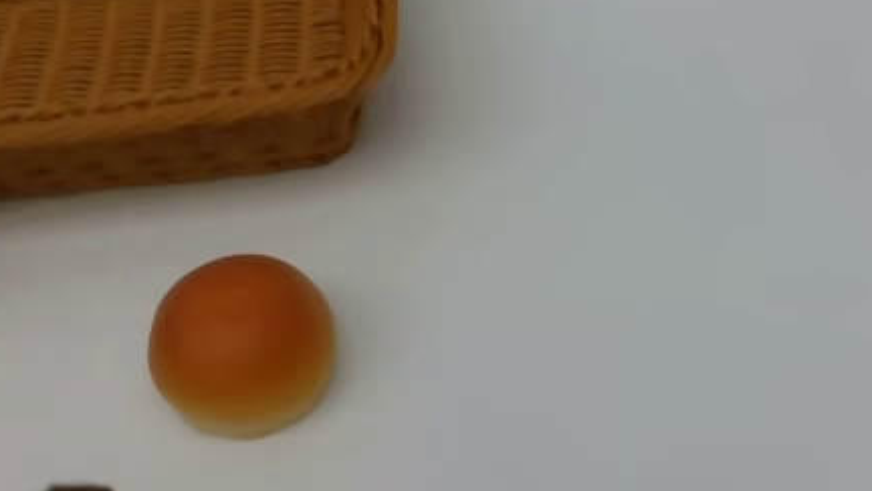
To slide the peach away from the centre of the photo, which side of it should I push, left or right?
right

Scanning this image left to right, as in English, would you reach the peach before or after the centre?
before

